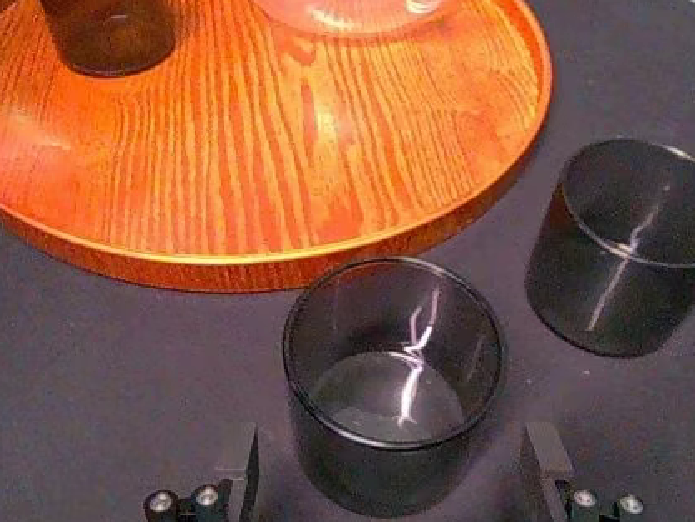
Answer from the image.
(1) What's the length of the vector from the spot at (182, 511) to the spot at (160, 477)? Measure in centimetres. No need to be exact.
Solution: 7 centimetres
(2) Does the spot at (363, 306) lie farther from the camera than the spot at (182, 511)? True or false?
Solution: true
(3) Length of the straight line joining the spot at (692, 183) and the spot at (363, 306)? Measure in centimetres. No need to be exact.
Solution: 14 centimetres
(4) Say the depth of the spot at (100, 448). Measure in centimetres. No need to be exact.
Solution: 23 centimetres
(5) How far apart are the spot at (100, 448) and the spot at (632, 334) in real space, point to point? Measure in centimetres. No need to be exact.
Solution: 19 centimetres
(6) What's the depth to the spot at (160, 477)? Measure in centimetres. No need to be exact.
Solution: 22 centimetres
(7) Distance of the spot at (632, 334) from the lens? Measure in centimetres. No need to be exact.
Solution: 24 centimetres
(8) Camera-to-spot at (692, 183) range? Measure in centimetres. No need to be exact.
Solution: 25 centimetres
